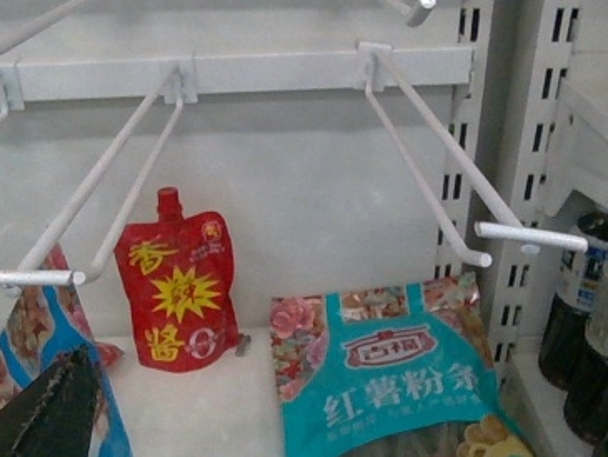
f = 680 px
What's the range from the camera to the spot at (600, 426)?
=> 574 millimeters
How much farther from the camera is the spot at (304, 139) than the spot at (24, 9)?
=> 77 millimeters
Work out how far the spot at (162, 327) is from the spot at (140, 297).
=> 34 millimeters
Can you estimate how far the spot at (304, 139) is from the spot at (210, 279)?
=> 145 millimeters
